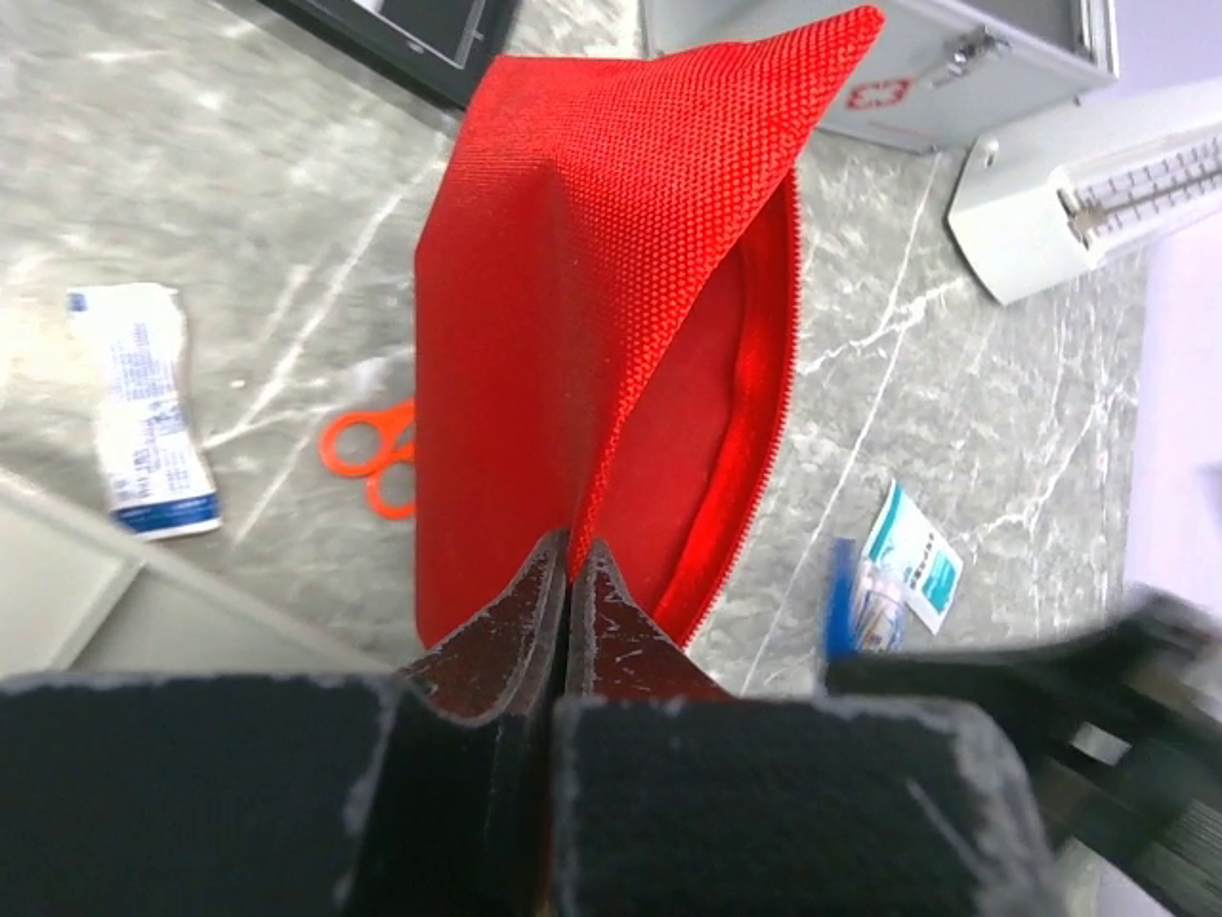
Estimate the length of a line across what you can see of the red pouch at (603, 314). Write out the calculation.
True size: about 8.8 cm
Edges: (418, 269), (790, 361)
Apparent size = sqrt((790 - 418)^2 + (361 - 269)^2) = 383 px
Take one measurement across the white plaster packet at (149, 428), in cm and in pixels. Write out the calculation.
True size: about 8.3 cm
Edges: (120, 285), (171, 536)
Apparent size = sqrt((171 - 120)^2 + (536 - 285)^2) = 256 px
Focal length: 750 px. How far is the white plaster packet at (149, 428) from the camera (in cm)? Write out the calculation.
Distance = focal length * true size / apparent size = 750 * 8.3 / 256 = 24.3 cm
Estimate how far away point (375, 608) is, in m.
0.29
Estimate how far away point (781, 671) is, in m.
0.42
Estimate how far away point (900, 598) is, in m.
0.45
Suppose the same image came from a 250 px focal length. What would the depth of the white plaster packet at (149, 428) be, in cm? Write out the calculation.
Distance = focal length * true size / apparent size = 250 * 8.3 / 256 = 8.1 cm
